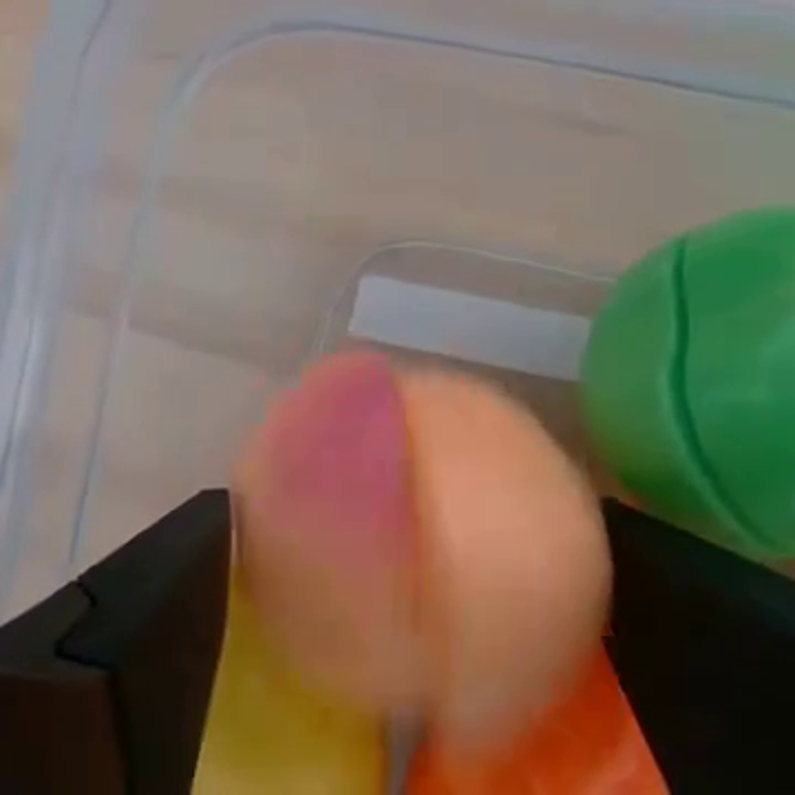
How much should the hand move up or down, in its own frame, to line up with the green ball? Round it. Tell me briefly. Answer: 3 cm up.
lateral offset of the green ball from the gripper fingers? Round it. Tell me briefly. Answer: Close to 5 cm right.
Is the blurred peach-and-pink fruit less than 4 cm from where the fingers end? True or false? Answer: true
